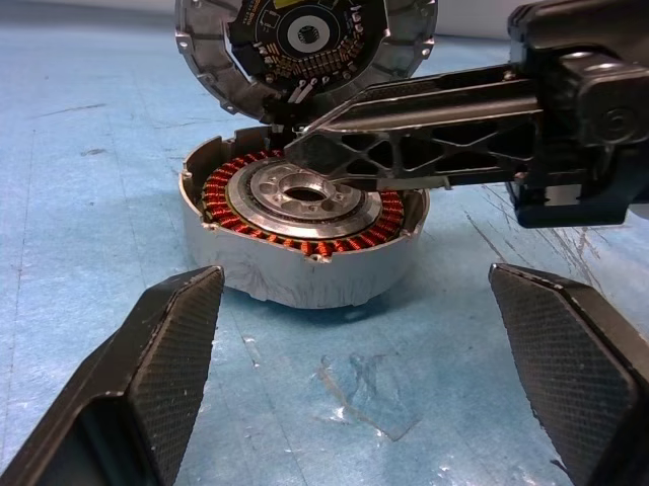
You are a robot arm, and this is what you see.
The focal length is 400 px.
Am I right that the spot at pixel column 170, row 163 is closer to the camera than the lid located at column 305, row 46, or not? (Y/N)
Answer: N.
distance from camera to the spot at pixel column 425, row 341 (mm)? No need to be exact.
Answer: 143
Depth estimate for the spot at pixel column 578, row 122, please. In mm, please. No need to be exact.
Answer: 91
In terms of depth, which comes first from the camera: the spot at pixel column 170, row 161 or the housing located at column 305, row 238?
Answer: housing located at column 305, row 238
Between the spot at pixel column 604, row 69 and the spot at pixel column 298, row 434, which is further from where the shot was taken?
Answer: spot at pixel column 298, row 434
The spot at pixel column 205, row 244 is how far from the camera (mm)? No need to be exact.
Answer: 135
